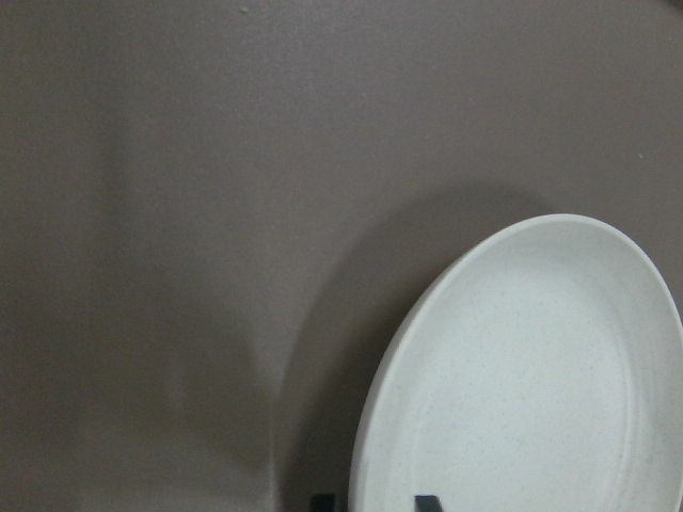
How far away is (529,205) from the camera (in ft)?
0.770

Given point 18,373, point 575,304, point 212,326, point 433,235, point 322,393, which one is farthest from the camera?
point 575,304

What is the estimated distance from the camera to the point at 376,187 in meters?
0.191

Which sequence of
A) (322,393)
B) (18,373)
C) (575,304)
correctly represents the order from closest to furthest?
(18,373)
(322,393)
(575,304)

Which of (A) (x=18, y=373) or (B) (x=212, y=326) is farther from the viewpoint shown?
(B) (x=212, y=326)

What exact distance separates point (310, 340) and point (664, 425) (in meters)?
0.201

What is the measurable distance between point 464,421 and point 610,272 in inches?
3.87

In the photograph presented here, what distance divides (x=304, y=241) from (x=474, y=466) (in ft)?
0.406

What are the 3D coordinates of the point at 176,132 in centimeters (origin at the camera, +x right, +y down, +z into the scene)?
(-5.1, -3.9, 15.4)

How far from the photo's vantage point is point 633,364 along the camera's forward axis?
0.253m

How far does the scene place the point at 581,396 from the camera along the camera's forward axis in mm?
243

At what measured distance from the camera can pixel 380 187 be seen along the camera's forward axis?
0.192 meters

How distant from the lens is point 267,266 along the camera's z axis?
0.170m

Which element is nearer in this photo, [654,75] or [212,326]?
[212,326]

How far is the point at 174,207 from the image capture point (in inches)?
6.08

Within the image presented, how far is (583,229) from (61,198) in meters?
0.194

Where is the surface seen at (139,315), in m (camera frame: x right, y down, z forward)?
(-0.061, 0.017, 0.150)

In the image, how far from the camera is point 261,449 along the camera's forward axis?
171 mm

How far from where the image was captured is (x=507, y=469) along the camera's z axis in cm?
22.3

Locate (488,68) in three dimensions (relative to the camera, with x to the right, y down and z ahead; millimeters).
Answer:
(64, -84, 219)

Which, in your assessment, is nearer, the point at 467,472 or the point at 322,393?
the point at 322,393

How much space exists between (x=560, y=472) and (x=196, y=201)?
212 mm

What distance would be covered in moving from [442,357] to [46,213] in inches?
5.77
